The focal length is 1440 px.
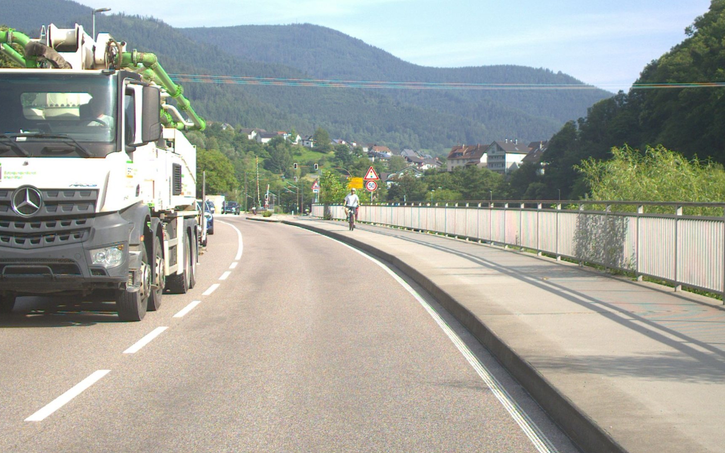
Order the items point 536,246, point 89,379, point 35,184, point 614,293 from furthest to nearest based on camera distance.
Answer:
point 536,246, point 614,293, point 35,184, point 89,379

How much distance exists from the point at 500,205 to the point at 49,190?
2201 cm

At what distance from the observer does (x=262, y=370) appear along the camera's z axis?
12936mm

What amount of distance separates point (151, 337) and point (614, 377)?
683 centimetres

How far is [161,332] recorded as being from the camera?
16.8m

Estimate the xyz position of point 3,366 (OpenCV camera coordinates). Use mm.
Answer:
(-3330, 1293, 13332)

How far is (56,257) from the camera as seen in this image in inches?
694

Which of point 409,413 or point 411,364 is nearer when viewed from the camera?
point 409,413

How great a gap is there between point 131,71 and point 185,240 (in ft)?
8.97

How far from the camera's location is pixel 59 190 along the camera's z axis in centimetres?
1744

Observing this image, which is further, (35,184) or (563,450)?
(35,184)

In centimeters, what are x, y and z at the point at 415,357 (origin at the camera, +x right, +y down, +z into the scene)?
(52, 126, 1390)

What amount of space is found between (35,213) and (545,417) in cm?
919

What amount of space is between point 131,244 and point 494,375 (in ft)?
21.6

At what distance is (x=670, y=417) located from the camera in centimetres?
873

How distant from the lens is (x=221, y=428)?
9.68 metres

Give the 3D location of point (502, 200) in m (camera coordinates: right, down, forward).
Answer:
(3.72, -0.69, 38.23)

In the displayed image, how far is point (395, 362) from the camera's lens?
44.5 feet

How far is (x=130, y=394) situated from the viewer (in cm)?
1144

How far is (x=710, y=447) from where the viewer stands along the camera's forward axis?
7656 mm

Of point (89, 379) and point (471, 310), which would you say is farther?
point (471, 310)

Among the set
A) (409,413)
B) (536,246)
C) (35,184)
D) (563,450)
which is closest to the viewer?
(563,450)

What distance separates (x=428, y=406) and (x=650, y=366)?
1948mm
